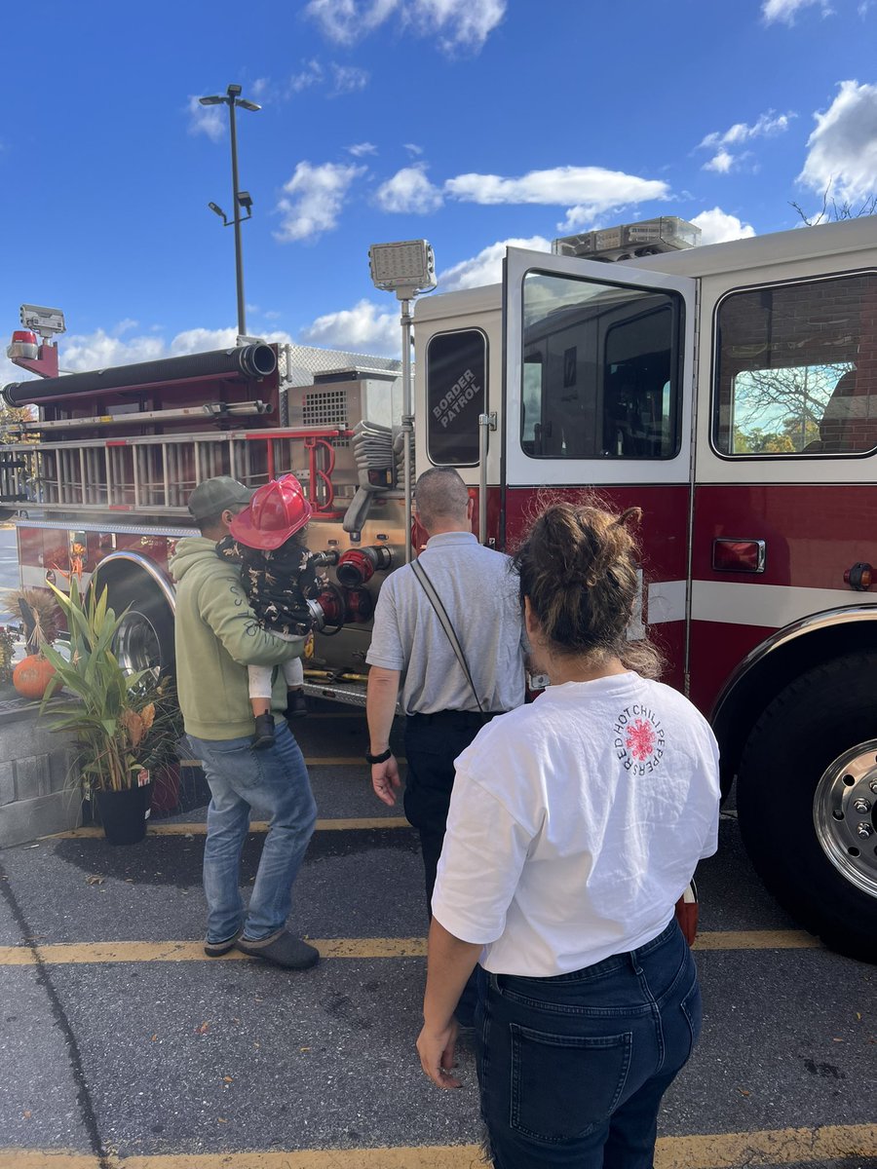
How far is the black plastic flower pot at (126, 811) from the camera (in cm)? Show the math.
Opposite edges: (123, 789), (123, 845)
Actual size ≈ 27.7 cm
Size in pixels = 845 − 789 = 56 px
Focal length ≈ 900 px
Depth = focal length × actual size ÷ size in pixels = 900 × 27.7 ÷ 56 = 445.2 cm
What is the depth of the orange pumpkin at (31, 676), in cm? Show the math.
Opposite edges: (34, 654), (34, 700)
Actual size ≈ 26.0 cm
Size in pixels = 700 − 654 = 46 px
Depth = focal length × actual size ÷ size in pixels = 900 × 26.0 ÷ 46 = 508.7 cm
